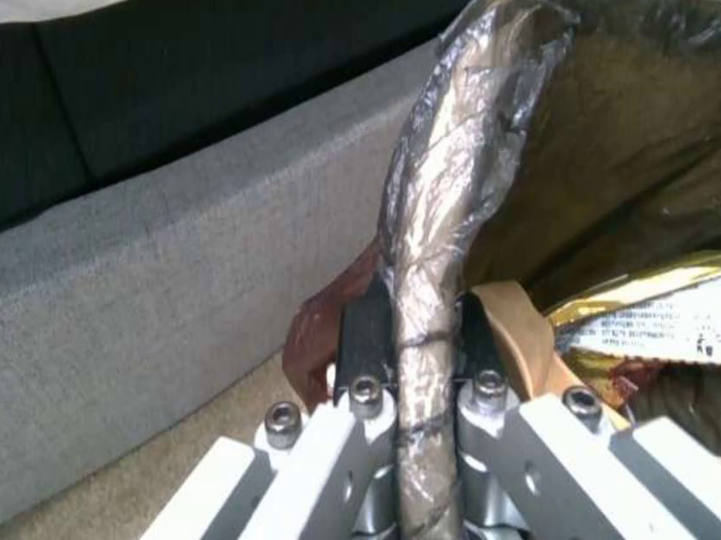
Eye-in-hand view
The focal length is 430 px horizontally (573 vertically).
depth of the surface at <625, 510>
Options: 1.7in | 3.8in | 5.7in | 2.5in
2.5in
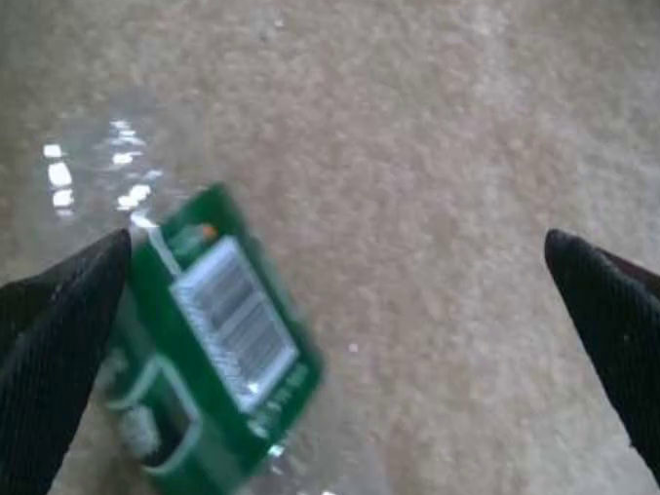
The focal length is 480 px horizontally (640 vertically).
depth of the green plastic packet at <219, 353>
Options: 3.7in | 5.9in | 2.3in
5.9in
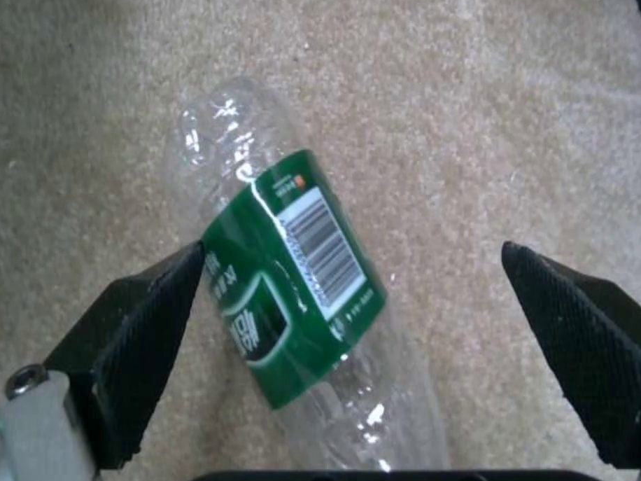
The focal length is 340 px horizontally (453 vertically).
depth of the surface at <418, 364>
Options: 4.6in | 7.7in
7.7in
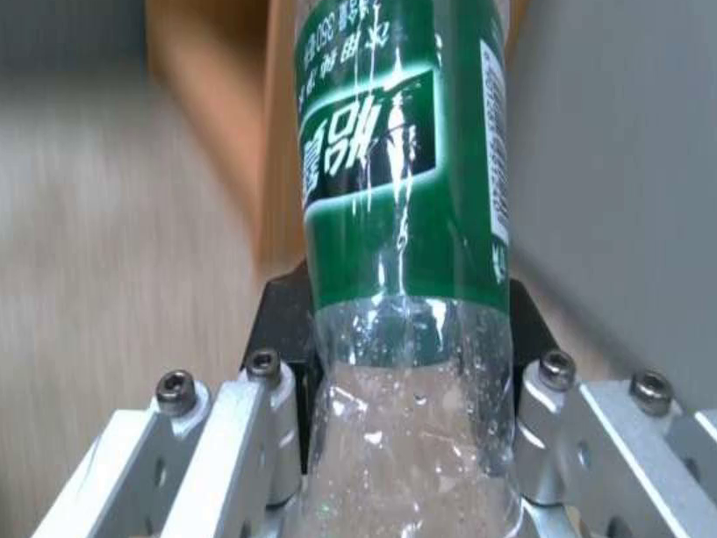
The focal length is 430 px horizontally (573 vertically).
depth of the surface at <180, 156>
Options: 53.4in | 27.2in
27.2in
